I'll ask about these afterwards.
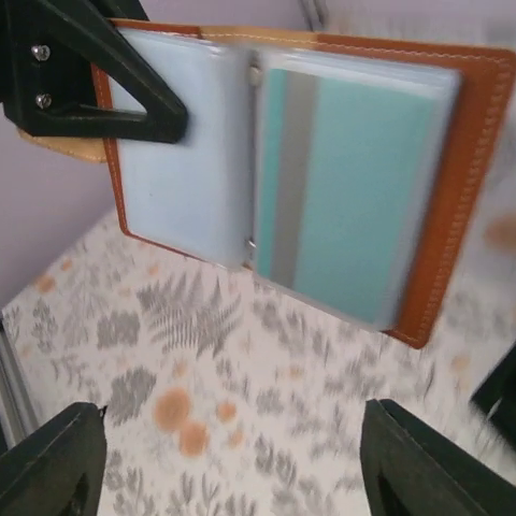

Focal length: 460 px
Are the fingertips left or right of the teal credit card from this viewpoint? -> left
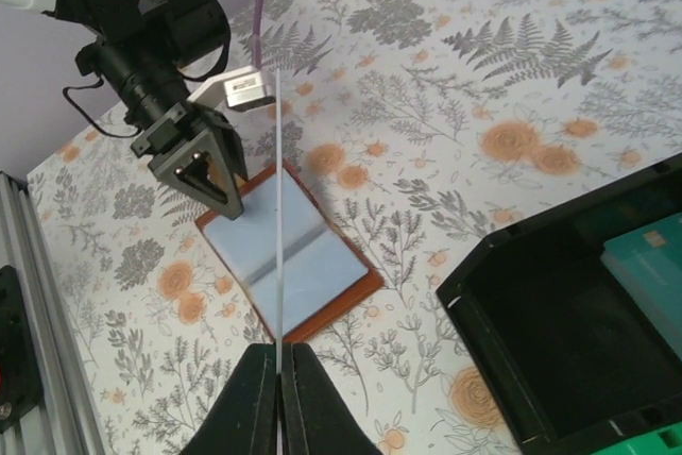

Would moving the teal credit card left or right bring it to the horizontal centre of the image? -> left
